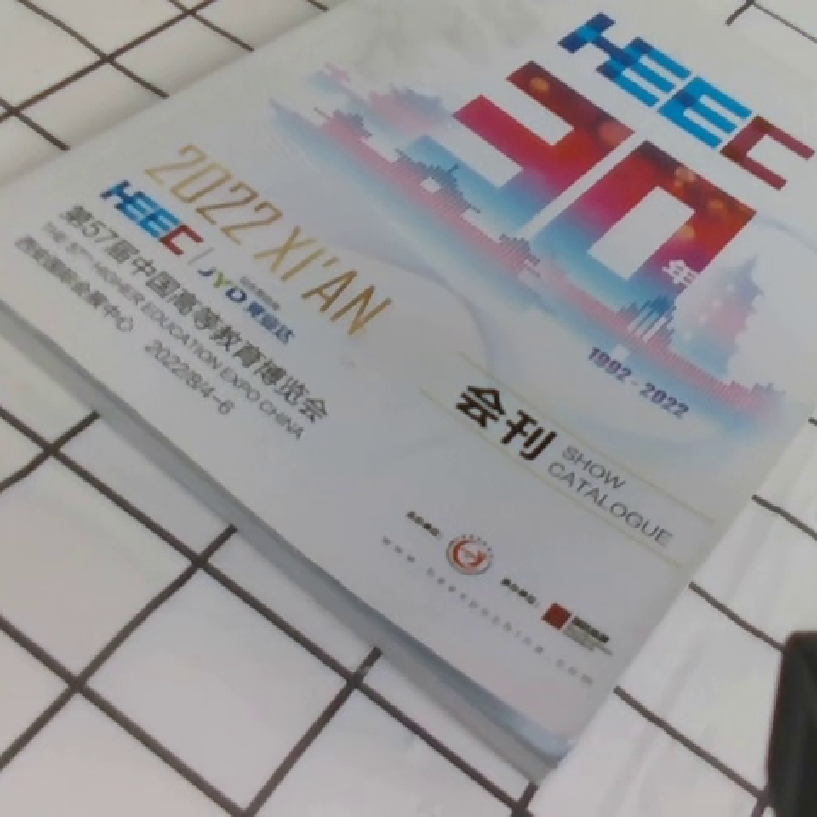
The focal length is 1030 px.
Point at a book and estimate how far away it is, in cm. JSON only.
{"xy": [463, 325], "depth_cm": 30.0}
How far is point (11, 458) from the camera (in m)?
0.254
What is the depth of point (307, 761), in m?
0.233
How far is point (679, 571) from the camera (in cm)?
27.1
